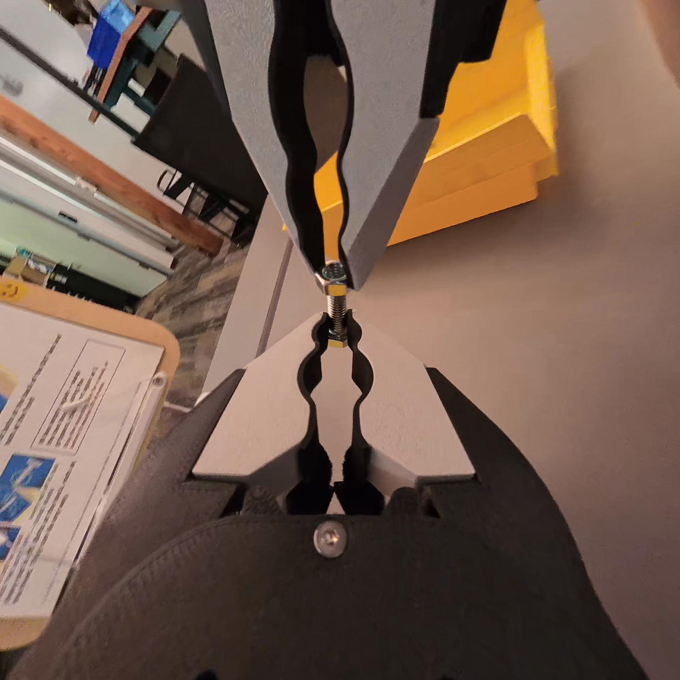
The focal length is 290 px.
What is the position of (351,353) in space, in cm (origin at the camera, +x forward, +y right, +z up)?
(36.4, 1.4, -1.8)

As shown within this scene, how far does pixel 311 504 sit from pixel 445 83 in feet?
1.112

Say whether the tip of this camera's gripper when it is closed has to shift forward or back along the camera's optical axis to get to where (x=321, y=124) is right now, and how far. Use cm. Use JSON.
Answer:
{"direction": "back", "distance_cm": 4.1}

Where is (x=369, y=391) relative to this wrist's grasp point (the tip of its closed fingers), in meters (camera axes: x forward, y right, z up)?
(-0.067, 0.009, -0.030)

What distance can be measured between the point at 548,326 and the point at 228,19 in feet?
0.893

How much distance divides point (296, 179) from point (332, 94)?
0.143 feet

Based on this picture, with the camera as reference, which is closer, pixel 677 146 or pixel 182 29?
pixel 677 146

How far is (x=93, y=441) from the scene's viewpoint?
324mm

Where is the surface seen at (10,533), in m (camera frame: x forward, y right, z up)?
(0.280, -0.324, -0.190)

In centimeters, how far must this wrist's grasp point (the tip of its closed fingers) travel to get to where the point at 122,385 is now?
33.7

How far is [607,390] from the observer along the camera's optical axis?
0.662ft

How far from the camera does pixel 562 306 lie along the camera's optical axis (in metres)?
0.238

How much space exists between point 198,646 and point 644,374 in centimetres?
27.4

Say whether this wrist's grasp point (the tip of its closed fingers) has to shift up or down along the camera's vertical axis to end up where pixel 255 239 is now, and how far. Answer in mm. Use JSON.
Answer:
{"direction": "up", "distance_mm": 231}

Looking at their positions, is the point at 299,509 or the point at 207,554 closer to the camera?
the point at 207,554

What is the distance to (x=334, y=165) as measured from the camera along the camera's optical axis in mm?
468

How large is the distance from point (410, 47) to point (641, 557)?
26.9cm

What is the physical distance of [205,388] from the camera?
56.6cm

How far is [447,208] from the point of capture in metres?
0.311

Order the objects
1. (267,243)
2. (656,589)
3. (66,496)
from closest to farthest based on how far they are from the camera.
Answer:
(656,589), (66,496), (267,243)

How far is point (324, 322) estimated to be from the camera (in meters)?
0.123

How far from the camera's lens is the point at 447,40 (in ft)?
0.201

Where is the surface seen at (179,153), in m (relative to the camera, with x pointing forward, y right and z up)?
(0.778, -0.438, 0.508)

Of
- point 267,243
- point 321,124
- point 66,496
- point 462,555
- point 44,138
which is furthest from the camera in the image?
point 44,138

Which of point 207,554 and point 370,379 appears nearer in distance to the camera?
point 207,554

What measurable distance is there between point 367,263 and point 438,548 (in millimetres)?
89

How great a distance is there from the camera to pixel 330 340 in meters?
0.145
